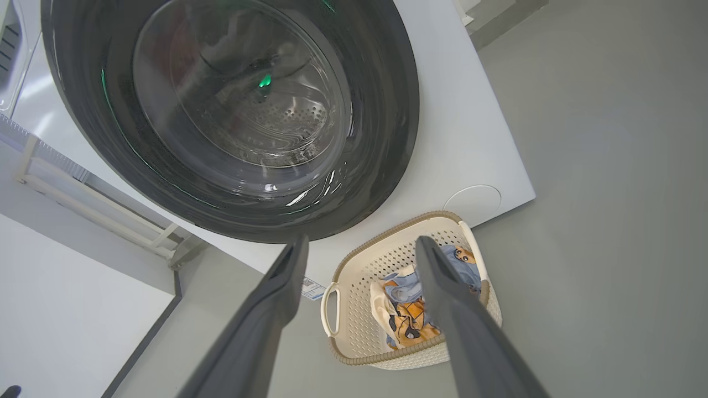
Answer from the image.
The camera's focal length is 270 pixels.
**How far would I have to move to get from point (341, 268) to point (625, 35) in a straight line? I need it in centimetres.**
83.4

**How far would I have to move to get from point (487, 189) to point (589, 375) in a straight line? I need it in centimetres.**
28.4

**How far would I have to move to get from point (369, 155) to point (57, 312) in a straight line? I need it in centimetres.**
164.6

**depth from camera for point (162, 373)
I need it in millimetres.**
1056

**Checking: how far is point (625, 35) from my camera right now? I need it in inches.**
23.4

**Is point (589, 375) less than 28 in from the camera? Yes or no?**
yes

